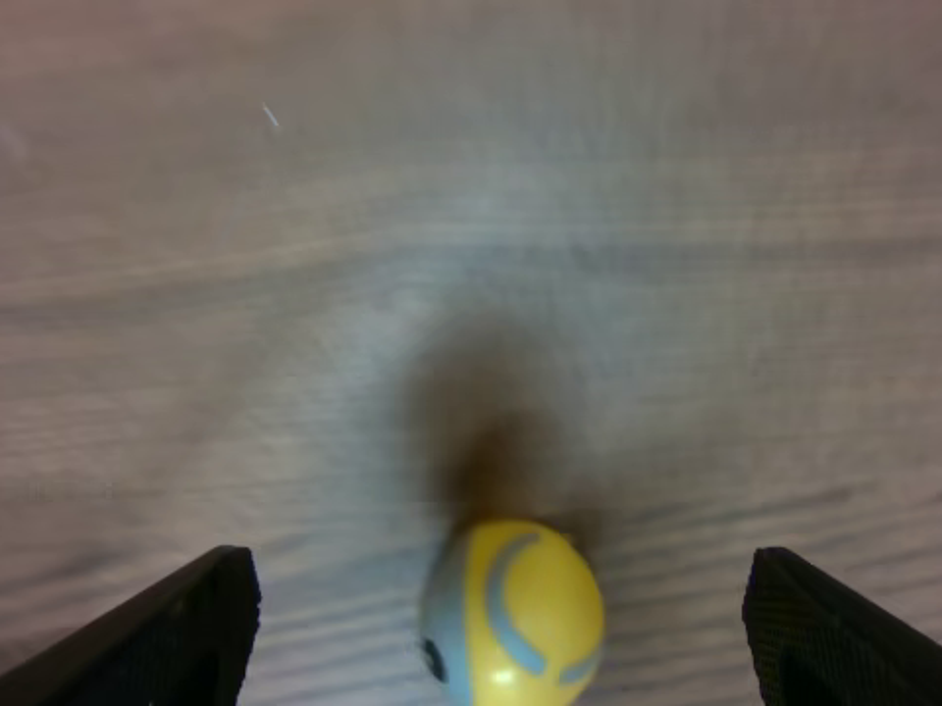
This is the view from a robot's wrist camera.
Along the gripper's pointing direction, the round yellow toy lies ahead of the fingertips by 2.3in.
Seen from the wrist camera, the round yellow toy is offset from the fingertips by 0.2in right.
To bring the jaws onto the round yellow toy vertically in the wrist view, the gripper should travel 2.5in down.
